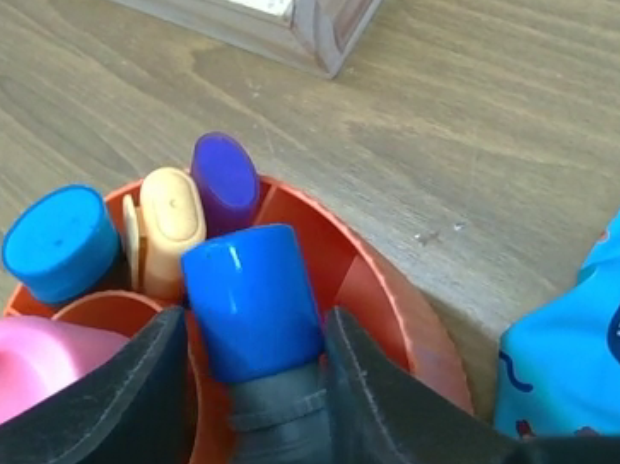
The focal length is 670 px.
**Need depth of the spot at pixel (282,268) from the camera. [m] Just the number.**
0.140

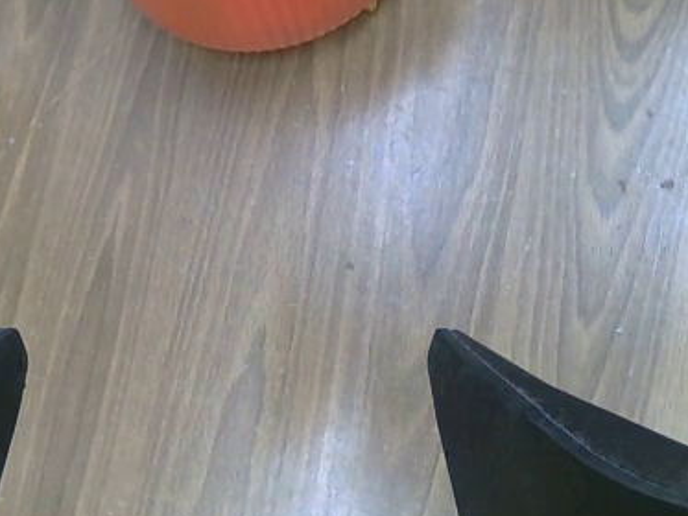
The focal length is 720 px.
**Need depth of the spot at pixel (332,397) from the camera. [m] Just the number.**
0.307

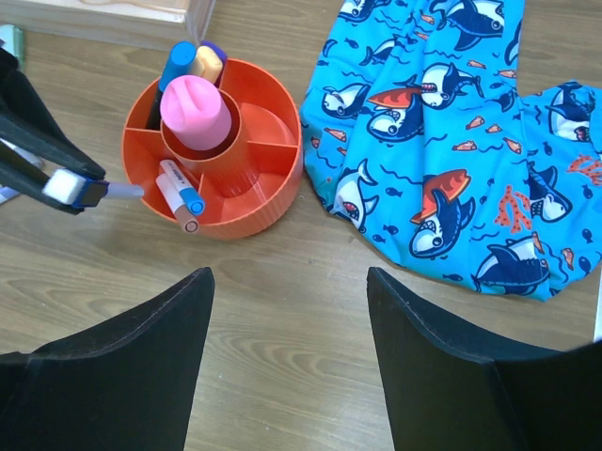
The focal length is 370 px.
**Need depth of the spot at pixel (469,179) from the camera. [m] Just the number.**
0.335

